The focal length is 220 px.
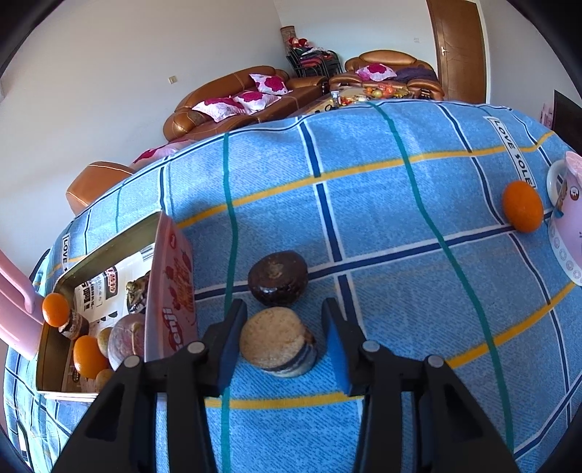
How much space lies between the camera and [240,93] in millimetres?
2027

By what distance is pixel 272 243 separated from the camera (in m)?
0.172

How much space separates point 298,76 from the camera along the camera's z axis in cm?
287.1

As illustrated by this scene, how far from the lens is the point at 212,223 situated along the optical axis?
0.193 m

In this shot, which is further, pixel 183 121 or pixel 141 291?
pixel 183 121

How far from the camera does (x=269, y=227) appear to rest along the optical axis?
0.591 feet

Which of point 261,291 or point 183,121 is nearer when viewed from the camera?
point 261,291

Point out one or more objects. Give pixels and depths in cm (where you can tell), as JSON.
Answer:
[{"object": "open tin box", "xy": [109, 247], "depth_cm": 17.4}, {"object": "dark brown fruit", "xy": [278, 278], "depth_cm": 12.4}, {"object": "pink chair", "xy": [15, 309]}, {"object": "tan round fruit", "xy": [276, 342], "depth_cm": 9.3}]

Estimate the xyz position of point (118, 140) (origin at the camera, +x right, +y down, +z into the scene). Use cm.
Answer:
(-160.2, -105.0, 152.0)

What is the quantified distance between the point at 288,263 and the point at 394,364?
0.268 ft

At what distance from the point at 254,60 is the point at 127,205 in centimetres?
345.1

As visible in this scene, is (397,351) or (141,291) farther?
(141,291)

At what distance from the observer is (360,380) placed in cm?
6.1

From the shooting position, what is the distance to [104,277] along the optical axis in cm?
19.3

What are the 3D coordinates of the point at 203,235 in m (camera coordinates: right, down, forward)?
(-0.075, -0.012, 0.196)

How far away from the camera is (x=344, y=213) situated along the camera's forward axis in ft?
0.553

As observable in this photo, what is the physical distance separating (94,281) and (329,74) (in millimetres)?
3706

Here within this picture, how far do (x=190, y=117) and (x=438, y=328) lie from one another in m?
2.338
